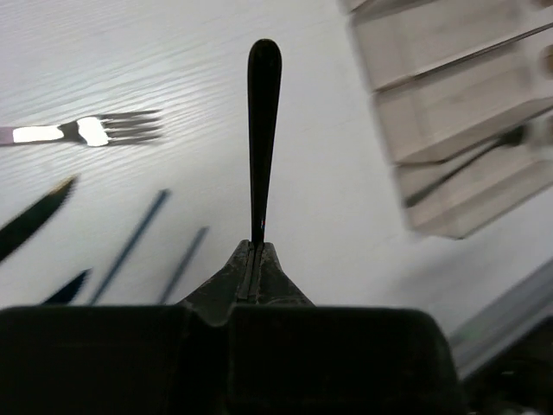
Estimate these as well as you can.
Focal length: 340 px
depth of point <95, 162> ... 26.4 centimetres
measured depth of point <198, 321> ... 4.1 centimetres
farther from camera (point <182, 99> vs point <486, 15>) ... Point <486, 15>
